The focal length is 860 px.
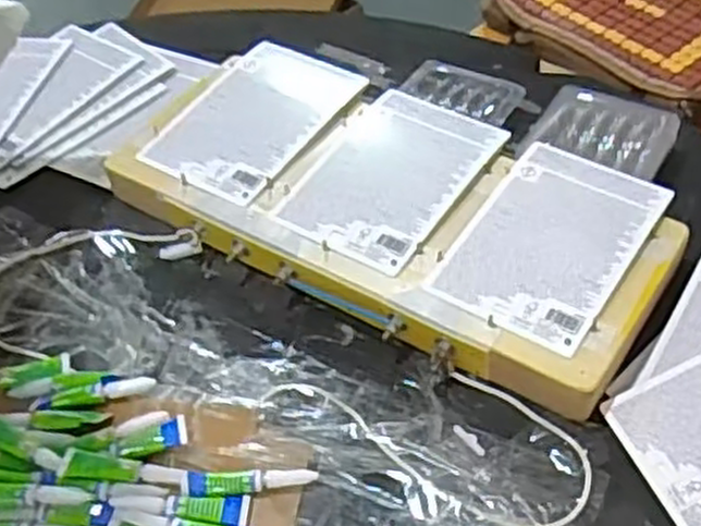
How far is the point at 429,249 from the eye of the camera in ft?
1.983

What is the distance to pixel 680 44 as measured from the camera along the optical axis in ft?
3.407

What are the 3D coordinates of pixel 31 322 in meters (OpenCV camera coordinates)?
(-0.233, 0.045, 0.653)

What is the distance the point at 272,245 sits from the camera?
2.078ft

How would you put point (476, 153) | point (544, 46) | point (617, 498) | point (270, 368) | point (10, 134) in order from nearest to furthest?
point (617, 498), point (270, 368), point (476, 153), point (10, 134), point (544, 46)

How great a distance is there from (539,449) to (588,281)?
0.389ft

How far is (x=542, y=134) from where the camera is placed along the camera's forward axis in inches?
27.17

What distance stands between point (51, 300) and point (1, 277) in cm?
5.0

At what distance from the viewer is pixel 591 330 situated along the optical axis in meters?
0.545

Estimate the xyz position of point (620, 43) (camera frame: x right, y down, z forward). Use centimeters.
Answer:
(33.5, -27.1, 106.1)

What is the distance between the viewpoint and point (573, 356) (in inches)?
21.03

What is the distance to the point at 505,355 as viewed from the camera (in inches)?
21.50

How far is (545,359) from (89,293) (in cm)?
34.5

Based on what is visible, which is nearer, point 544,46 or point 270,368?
point 270,368

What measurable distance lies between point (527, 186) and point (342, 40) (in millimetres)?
314

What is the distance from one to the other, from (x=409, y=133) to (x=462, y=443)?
0.863 ft

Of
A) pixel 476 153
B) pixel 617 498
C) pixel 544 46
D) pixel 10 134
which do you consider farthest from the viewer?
pixel 544 46

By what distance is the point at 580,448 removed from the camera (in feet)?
1.729

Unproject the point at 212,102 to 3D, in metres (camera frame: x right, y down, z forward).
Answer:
(-0.112, -0.131, 0.737)

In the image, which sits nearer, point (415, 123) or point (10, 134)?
point (415, 123)

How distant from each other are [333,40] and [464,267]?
14.46 inches

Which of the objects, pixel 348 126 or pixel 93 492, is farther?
pixel 348 126

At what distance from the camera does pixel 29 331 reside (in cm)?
64.6
